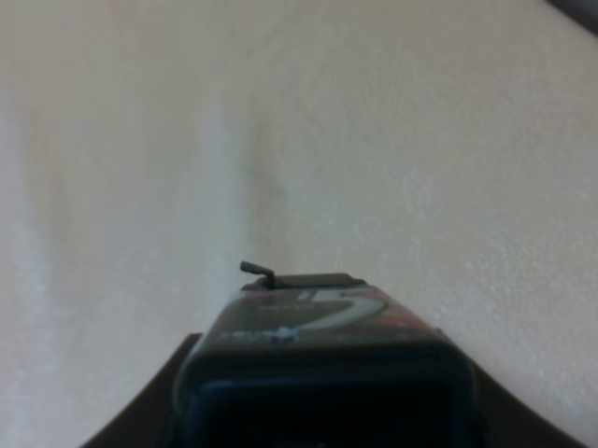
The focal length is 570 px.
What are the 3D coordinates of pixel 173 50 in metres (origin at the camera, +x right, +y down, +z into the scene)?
(-0.041, -0.056, 0.186)

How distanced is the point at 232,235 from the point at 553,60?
4.71 inches

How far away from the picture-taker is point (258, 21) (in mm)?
186

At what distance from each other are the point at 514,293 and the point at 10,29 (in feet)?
0.608

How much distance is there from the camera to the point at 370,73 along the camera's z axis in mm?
187

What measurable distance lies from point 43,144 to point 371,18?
11.4 cm

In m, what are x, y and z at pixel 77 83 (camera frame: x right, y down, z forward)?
(-0.072, -0.046, 0.186)

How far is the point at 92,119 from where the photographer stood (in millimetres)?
186

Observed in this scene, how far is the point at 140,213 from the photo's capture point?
0.188m

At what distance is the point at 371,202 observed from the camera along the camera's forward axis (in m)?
0.188

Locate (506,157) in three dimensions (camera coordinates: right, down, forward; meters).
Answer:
(0.067, -0.022, 0.188)

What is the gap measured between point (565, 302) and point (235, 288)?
109 millimetres

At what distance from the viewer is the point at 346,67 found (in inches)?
7.34

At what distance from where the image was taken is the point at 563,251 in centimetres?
19.0

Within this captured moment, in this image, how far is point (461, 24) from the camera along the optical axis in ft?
0.612

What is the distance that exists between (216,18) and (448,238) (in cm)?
10.5

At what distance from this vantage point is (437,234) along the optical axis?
0.189m

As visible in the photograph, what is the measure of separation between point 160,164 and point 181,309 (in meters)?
0.048
